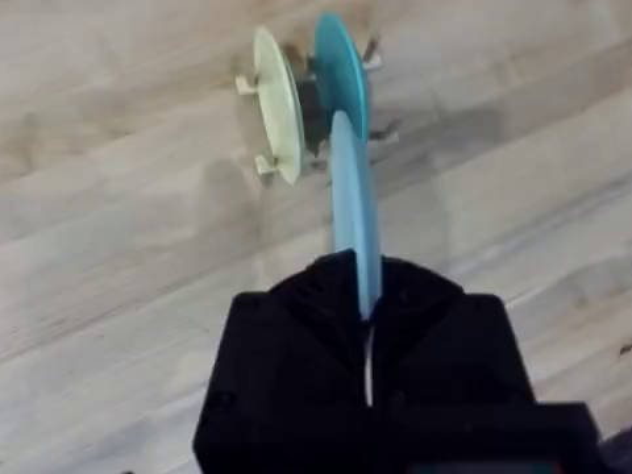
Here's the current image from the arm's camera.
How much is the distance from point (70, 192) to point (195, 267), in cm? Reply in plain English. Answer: The straight-line distance between point (70, 192) and point (195, 267) is 12 centimeters.
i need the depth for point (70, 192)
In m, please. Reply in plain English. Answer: From the lens, point (70, 192) is about 0.43 meters away.
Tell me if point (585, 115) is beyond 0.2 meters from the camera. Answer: Yes
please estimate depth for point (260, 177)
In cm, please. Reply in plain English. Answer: The estimated depth of point (260, 177) from the camera is 43 centimeters.
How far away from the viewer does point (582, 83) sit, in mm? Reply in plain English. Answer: Seen from the camera, point (582, 83) lies at a depth of 441 millimeters.
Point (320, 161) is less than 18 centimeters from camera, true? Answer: No
